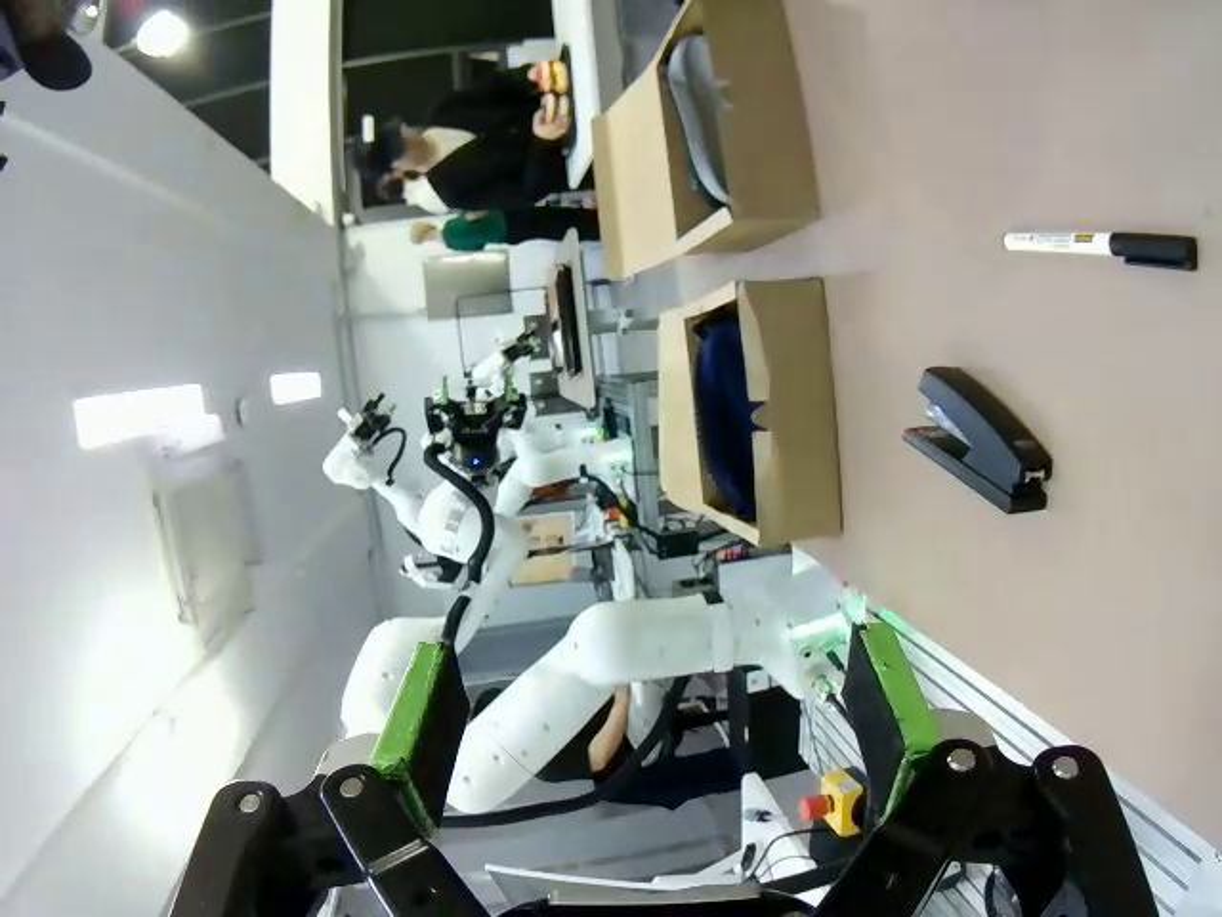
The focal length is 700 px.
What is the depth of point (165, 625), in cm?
209.0
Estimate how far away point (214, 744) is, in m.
2.245
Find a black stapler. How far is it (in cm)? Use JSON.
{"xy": [978, 440], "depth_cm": 37.4}
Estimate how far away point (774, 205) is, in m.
0.576
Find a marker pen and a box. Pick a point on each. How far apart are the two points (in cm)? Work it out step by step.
Marker pen: pixel (1142, 249), depth ≈ 24.2 cm
Box: pixel (783, 316), depth ≈ 59.6 cm
Gap across the image ≈ 9.8 cm
Depth gap = 59.6 - 24.2 = 35.4 cm
Straight-line distance = √(gap across the image² + depth gap²) = √(9.8² + 35.4²) = 36.7 cm
